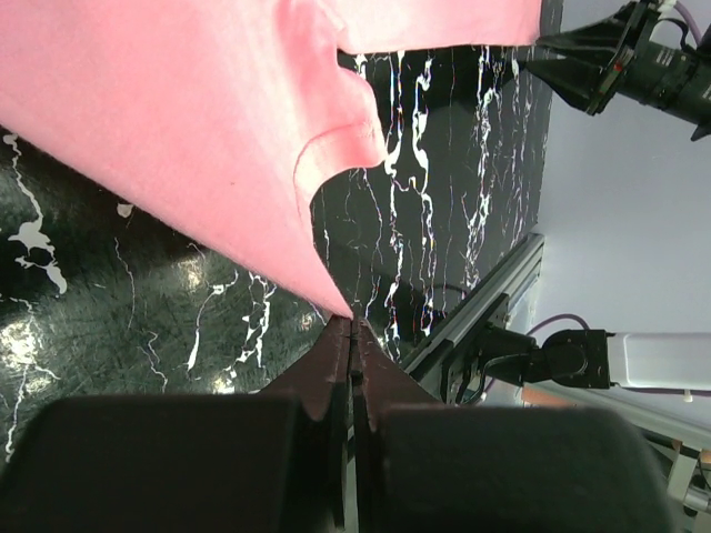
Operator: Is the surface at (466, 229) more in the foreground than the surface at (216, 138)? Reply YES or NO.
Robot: NO
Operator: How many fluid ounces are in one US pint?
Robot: 16 fluid ounces
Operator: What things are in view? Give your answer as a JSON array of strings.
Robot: ["pink cloth", "black surface with white veins", "gripper jaws", "robot arm parts", "purple cable", "metal rail", "pale wall"]
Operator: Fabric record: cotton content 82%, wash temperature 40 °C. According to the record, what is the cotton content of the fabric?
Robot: The fabric's cotton content is 82%.
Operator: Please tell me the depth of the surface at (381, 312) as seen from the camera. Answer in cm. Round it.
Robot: 34
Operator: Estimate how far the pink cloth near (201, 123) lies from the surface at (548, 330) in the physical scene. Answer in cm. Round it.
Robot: 78
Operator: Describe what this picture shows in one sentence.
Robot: A dark gripper holds the tip of a pink cloth over a black, marble-patterned surface, with other robot equipment off to the right.
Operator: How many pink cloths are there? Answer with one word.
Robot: One
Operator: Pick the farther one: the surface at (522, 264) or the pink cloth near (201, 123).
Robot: surface at (522, 264)
